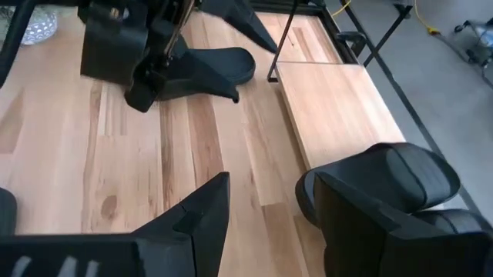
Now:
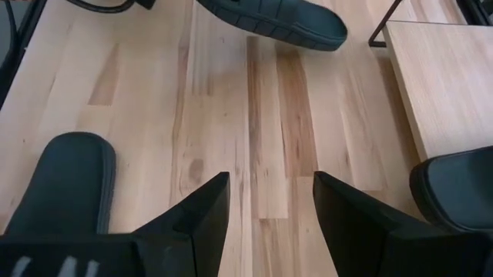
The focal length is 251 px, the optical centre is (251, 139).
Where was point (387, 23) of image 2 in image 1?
[277, 64]
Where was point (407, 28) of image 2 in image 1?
[293, 68]
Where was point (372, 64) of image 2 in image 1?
[271, 96]
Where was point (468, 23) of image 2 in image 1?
[342, 61]
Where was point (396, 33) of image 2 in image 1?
[284, 72]
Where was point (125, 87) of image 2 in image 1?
[30, 132]
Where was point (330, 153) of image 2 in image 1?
[237, 176]
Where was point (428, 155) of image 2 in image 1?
[311, 166]
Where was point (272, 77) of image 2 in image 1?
[183, 113]
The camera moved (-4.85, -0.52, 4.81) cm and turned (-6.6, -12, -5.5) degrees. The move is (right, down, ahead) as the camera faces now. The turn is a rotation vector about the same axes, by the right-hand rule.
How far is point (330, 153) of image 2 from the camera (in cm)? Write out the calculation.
Match in image 1: (237, 176)
Lens distortion: small
Without the rotation = (237, 176) rotated by (6.6, 12, 5.5) degrees = (288, 148)
Parallax in x = 288 - 330 = -42 px
Pixels from centre = 288 - 251 = 37 px
Depth = (focal length * move right - pixels from centre * move ahead) / parallax = (251 * (-4.85) - 37 * 4.81) / (-42) = (-1217.35 - 177.97) / (-42) = -1395.32 / (-42) = 33.2 cm
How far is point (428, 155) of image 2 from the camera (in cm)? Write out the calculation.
Match in image 1: (311, 166)
Lens distortion: small
Without the rotation = (311, 166) rotated by (6.6, 12, 5.5) degrees = (368, 147)
Parallax in x = 368 - 428 = -60 px
Pixels from centre = 368 - 251 = 117 px
Depth = (focal length * move right - pixels from centre * move ahead) / parallax = (251 * (-4.85) - 117 * 4.81) / (-60) = (-1217.35 - 562.77) / (-60) = -1780.12 / (-60) = 29.7 cm
